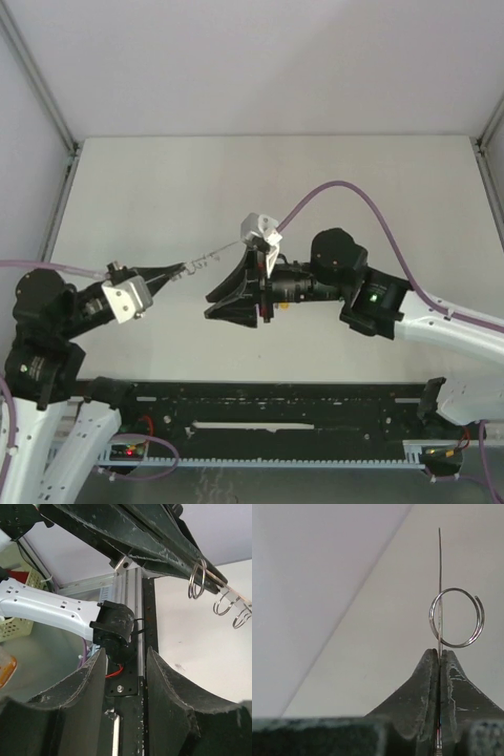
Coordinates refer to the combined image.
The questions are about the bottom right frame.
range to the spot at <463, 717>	76 mm
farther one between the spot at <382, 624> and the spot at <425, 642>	the spot at <382, 624>
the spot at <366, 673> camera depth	686 mm
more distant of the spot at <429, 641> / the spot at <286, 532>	the spot at <286, 532>
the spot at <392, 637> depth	694 mm
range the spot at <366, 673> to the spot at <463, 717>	614 mm
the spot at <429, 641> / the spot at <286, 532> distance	377 mm
